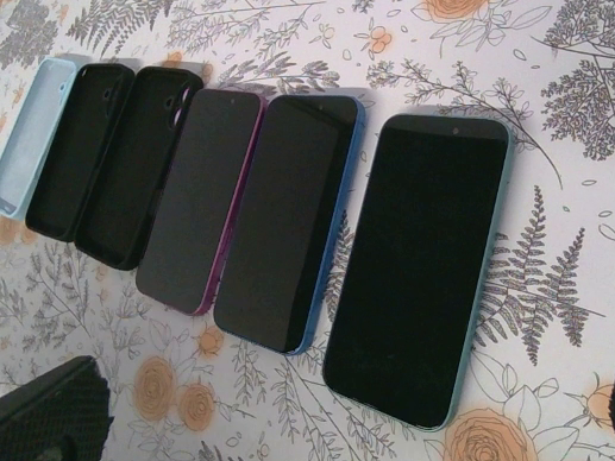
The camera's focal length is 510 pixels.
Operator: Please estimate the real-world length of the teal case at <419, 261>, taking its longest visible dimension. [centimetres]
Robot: 15 centimetres
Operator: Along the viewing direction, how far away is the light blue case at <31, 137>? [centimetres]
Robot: 48 centimetres
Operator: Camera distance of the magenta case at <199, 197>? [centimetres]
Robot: 33 centimetres
